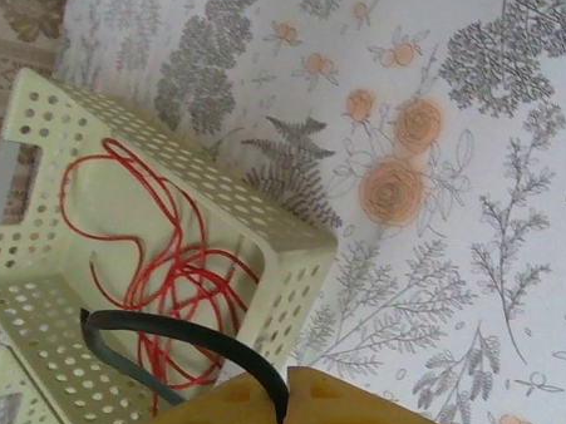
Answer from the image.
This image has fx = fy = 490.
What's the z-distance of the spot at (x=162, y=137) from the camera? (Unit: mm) 354mm.
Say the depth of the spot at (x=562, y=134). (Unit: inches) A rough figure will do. 9in.
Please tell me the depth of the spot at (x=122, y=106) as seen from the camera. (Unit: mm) 410mm.
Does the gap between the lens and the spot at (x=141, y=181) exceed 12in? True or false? True.
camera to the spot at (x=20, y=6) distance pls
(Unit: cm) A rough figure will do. 47cm.
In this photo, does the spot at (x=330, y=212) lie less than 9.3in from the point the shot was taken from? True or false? False.
